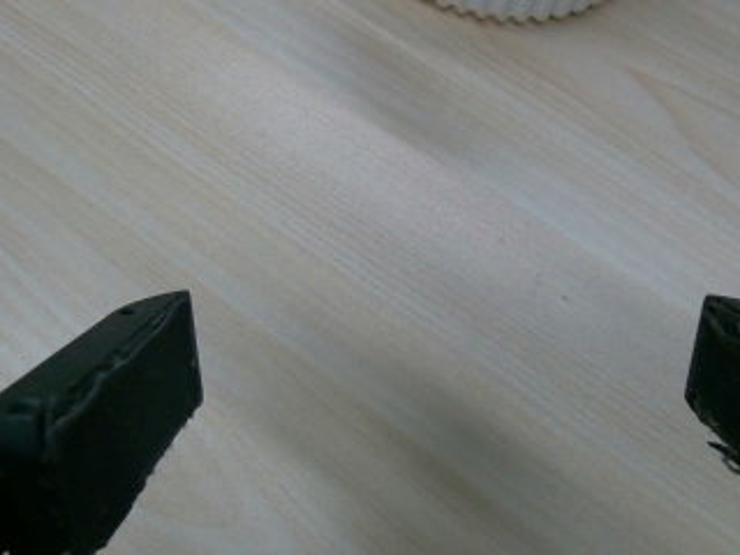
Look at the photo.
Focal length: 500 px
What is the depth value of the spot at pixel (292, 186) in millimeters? 172 millimeters.
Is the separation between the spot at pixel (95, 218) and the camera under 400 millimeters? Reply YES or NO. YES.
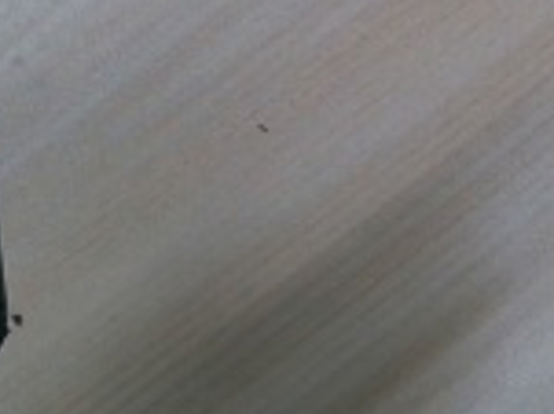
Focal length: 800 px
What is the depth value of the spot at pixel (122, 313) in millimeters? 138 millimeters.
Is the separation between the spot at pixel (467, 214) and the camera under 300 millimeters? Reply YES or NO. YES.
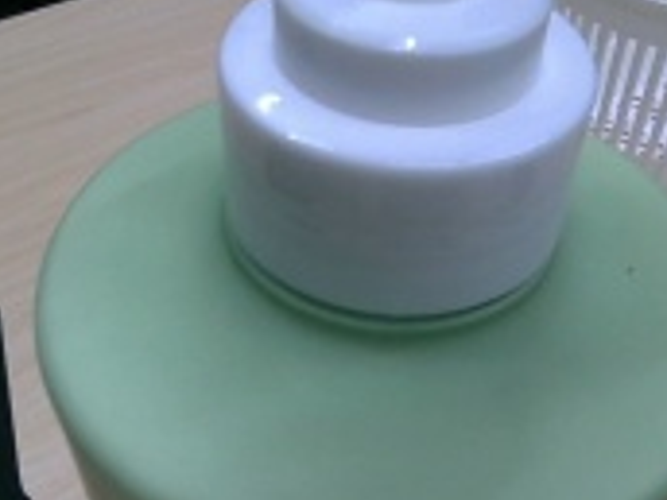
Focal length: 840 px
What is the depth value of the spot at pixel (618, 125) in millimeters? 365 millimeters.
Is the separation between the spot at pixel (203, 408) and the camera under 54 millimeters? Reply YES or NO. NO.
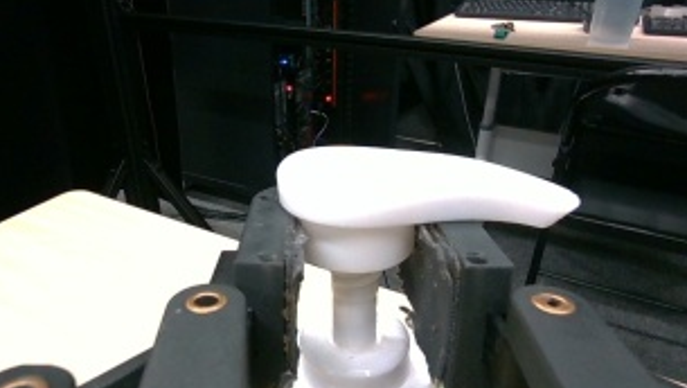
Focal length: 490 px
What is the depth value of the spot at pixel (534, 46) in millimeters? 1015 millimeters.
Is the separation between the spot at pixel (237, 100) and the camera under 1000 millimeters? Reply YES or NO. NO.
